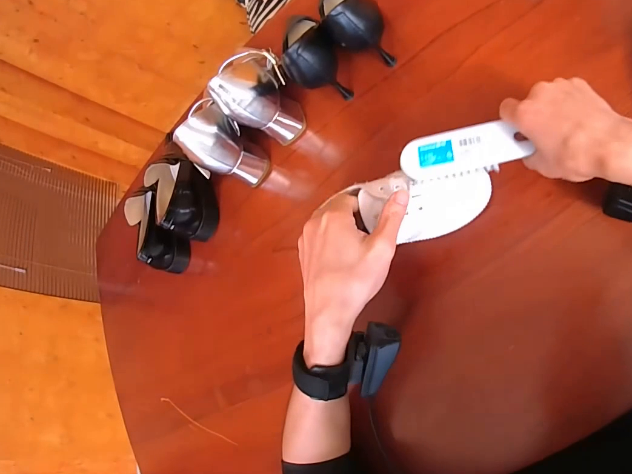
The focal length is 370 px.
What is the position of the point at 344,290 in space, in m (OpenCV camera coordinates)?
(0.020, 0.038, 0.263)

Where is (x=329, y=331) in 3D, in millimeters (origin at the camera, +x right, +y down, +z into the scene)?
(8, 69, 265)

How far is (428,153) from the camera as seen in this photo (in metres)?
0.294

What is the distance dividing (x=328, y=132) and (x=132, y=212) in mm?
363

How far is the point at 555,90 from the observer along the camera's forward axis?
0.211 m

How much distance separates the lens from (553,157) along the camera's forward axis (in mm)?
219

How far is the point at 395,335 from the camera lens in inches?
11.81

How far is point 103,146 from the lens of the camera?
171.4 cm

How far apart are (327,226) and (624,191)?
22.9 centimetres

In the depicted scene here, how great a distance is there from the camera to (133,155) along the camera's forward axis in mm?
1806

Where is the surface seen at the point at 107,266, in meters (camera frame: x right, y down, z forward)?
(-0.505, 0.081, 0.796)

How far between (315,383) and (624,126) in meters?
0.290

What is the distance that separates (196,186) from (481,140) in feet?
1.317

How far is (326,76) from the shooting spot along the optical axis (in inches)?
14.68

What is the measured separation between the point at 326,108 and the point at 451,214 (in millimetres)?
230

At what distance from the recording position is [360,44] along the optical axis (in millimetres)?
346

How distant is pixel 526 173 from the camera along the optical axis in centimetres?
29.4
